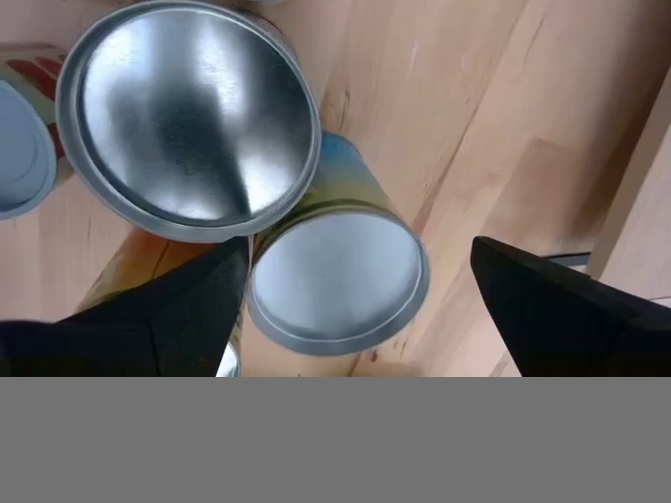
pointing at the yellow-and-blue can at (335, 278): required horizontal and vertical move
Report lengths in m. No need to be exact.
0.01 to the left and 0.01 down
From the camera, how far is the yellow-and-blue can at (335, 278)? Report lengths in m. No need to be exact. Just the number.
0.11
